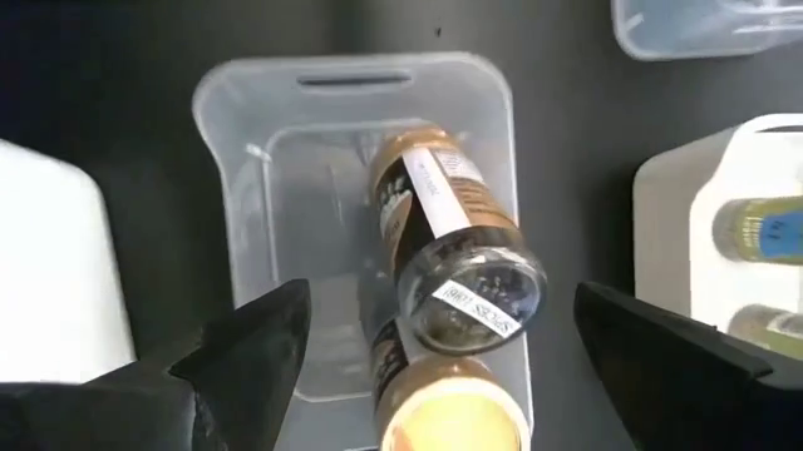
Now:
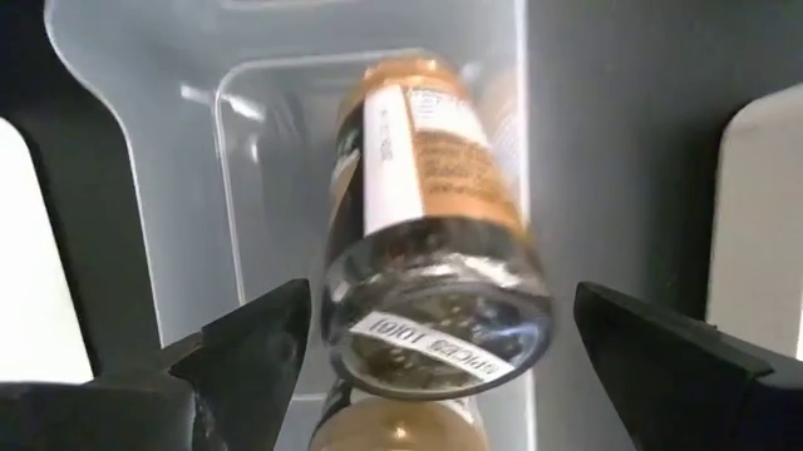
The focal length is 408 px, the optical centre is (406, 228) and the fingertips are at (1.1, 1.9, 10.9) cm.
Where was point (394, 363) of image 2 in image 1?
[449, 324]
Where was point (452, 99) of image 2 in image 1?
[462, 156]
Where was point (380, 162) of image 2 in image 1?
[431, 196]
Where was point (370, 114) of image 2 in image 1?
[411, 167]
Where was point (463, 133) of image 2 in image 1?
[476, 178]
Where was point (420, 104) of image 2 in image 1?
[446, 160]
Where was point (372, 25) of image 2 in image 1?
[392, 105]
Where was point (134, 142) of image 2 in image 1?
[229, 183]
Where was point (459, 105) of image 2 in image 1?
[468, 160]
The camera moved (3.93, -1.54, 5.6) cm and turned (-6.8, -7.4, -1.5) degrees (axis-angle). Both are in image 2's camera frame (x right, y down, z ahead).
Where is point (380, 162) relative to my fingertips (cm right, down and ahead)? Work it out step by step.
Match in image 1: (431, 196)
Lens distortion: small
With the camera's turn undone = (431, 196) rotated by (6.8, 7.4, 1.5) degrees = (487, 147)
Disparity in x = 487 − 380 = 107 px
Pixels from centre = 487 − 406 = 81 px
Depth = (focal length × move right − pixels from centre × move ahead) / disparity = (408 × 3.93 − 81 × 5.6) / 107 = (1603.44 − 453.6) / 107 = 1149.84 / 107 = 10.7 cm
Right of the camera = (x − centre x) × depth / focal length = (380 − 406) × 10.7 / 408 = -0.7 cm
Down from the camera = (y − centre y) × depth / focal length = (162 − 228) × 10.7 / 408 = -1.7 cm
Offset = (right, down, depth) − fingertips = (-0.7, -1.7, 10.7) − (1.1, 1.9, 10.9) = (-1.8, -3.6, -0.2) cm
Would the fingertips close on that exact spot? no
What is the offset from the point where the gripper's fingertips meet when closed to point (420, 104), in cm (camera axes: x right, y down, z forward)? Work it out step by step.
Match in image 1: (446, 160)
Lens distortion: small
With the camera's turn undone = (446, 160) rotated by (6.8, 7.4, 1.5) degrees = (505, 109)
Disparity in x = 505 − 420 = 85 px
Pixels from centre = 505 − 406 = 99 px
Depth = (focal length × move right − pixels from centre × move ahead) / disparity = (408 × 3.93 − 99 × 5.6) / 85 = (1603.44 − 554.4) / 85 = 1049.04 / 85 = 12.3 cm
Right of the camera = (x − centre x) × depth / focal length = (420 − 406) × 12.3 / 408 = 0.4 cm
Down from the camera = (y − centre y) × depth / focal length = (104 − 228) × 12.3 / 408 = -3.7 cm
Offset = (right, down, depth) − fingertips = (0.4, -3.7, 12.3) − (1.1, 1.9, 10.9) = (-0.7, -5.6, 1.4) cm
Would the fingertips close on that exact spot? no
